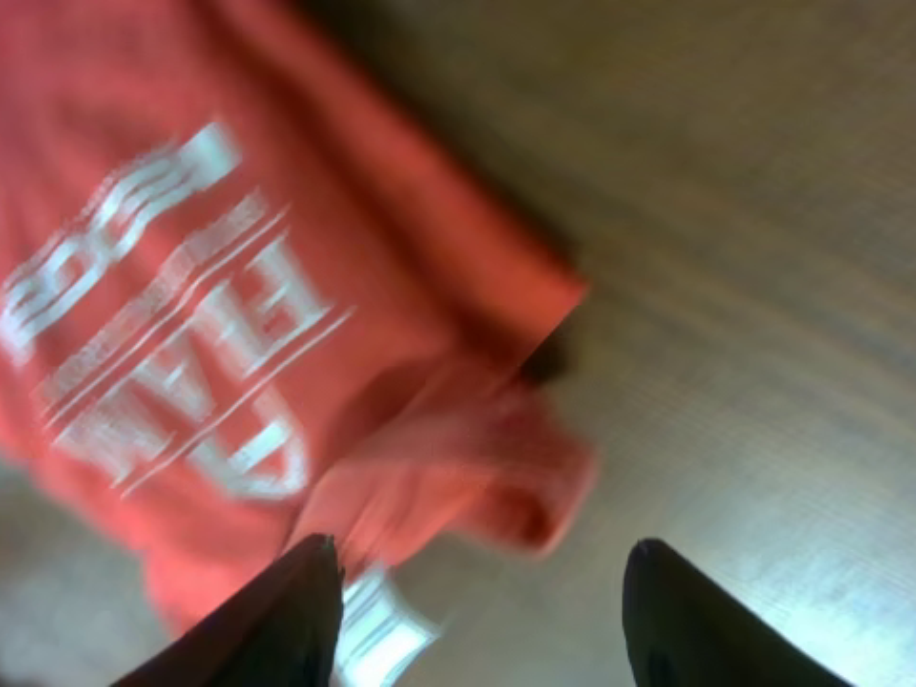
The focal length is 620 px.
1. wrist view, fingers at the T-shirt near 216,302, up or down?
up
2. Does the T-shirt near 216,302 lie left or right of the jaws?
left
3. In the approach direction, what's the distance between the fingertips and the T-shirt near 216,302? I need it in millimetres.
87 mm
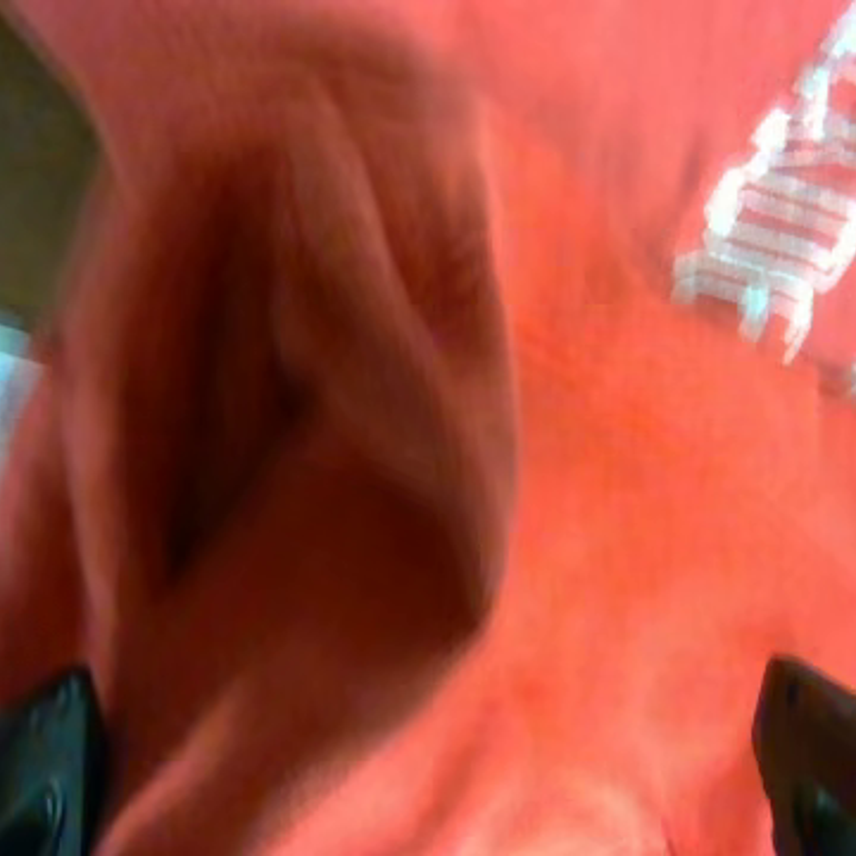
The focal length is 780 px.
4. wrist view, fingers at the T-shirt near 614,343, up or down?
up
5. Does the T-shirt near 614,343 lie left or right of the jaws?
right
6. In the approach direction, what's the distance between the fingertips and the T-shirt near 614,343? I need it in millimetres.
81 mm
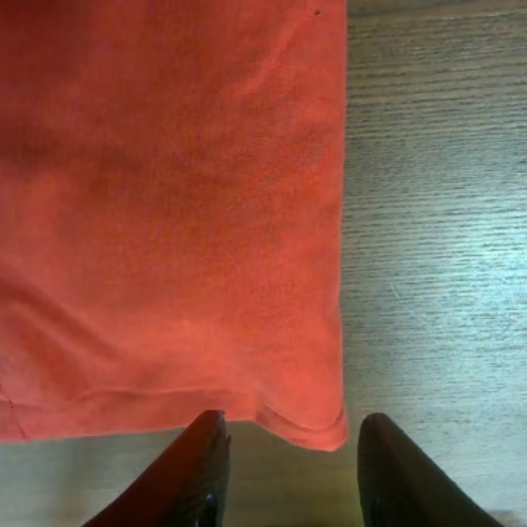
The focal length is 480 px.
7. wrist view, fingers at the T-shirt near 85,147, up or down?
up
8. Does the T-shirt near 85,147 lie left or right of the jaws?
left
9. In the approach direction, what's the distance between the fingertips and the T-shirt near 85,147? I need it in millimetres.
84 mm
